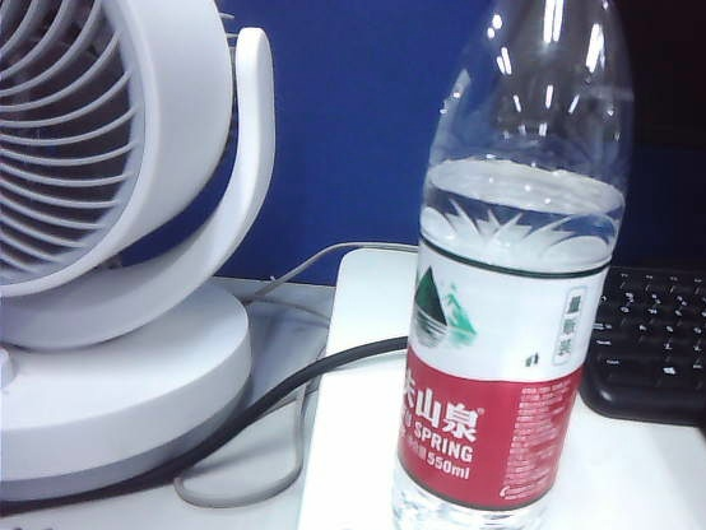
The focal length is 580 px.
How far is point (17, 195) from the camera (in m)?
0.267
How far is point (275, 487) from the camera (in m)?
0.327
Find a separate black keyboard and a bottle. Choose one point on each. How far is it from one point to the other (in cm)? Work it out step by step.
Separate black keyboard: at (681, 338), depth ~ 36.9 cm
Bottle: at (523, 213), depth ~ 16.5 cm
Gap across the image ~ 14.5 cm
Depth gap = 36.9 - 16.5 = 20.4 cm
Distance = sqrt(gap across the image**2 + depth gap**2) = sqrt(14.5**2 + 20.4**2) = 25.0 cm
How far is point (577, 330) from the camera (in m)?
0.182
